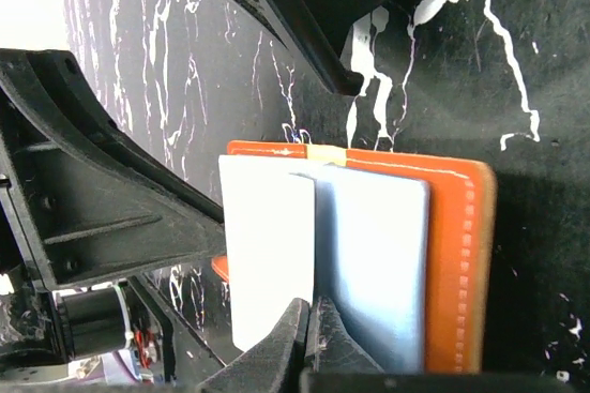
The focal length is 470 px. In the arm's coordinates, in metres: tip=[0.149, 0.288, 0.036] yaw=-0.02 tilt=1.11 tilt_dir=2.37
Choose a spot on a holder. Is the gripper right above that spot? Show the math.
Holder: pixel (459, 270)
Going straight down, the gripper lands at: (367, 295)
Gap right in the picture ≈ 0.059 m
Gap up in the picture ≈ 0.025 m
Picture right, in the arm's axes = (cos(yaw), sin(yaw)) = (cos(-0.02), sin(-0.02)) = (1.000, -0.020)
Picture up, in the arm's axes = (-sin(yaw), cos(yaw)) = (0.020, 1.000)
Move = gap right × picture right + gap up × picture up = 0.059 × (1.000, -0.020) + 0.025 × (0.020, 1.000) = (0.059, 0.024) m
Goal = tip + move = (0.149, 0.288) + (0.059, 0.024) = (0.208, 0.312) m
Length of the move = √(0.059² + 0.024²) = 0.064 m
Lined up (within 0.02 m)? 0.064 ≥ 0.02, so no
